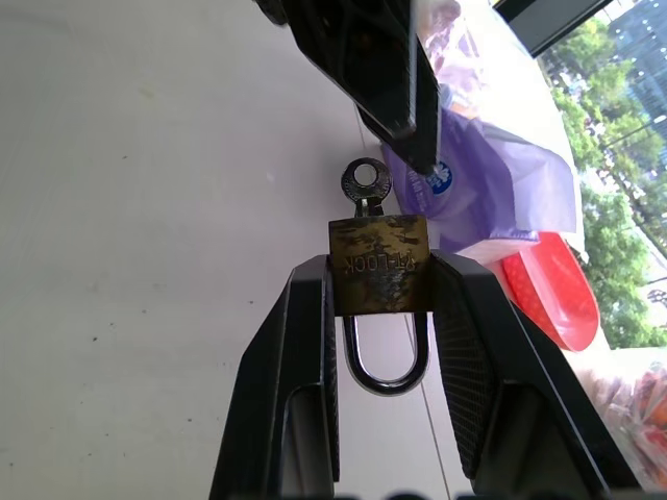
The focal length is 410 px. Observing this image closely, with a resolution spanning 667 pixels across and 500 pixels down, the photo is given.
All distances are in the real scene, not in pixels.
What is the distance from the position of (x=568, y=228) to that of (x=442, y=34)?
0.210 m

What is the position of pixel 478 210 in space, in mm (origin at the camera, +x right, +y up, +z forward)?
(103, 27, 281)

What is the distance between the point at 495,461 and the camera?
6.5 centimetres

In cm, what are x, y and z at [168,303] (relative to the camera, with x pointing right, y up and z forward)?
(-7.3, -2.4, 18.7)

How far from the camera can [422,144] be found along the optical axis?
117mm

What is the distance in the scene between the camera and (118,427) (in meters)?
0.155

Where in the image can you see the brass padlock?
[379, 267]

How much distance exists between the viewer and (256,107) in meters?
0.282

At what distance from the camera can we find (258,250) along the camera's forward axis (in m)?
0.232

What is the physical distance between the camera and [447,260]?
3.53 inches

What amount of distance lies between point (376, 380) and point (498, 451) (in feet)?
0.131

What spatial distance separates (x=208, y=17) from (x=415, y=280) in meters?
0.283

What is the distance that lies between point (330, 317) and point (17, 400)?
12.6cm

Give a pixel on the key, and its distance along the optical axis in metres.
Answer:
[367,182], 0.106 metres

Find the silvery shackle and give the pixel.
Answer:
(386,360)

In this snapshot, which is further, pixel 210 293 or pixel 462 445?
pixel 210 293

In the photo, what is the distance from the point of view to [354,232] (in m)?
0.098

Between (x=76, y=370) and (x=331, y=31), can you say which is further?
(x=76, y=370)

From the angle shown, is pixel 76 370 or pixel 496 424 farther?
pixel 76 370

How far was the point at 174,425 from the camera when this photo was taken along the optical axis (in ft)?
0.551
